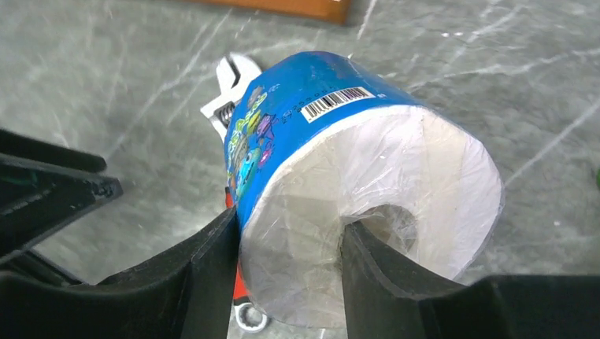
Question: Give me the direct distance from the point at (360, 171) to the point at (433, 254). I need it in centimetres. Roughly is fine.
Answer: Around 6 centimetres, point to point.

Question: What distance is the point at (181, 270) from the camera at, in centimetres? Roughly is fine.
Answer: Around 8 centimetres.

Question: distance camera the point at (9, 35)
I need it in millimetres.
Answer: The camera is 391 millimetres from the point at (9, 35).

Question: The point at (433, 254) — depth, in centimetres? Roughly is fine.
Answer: 15 centimetres from the camera.

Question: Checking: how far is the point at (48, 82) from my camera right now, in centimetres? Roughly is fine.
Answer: I'd say 38 centimetres.

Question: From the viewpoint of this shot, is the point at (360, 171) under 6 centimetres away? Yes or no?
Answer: No.

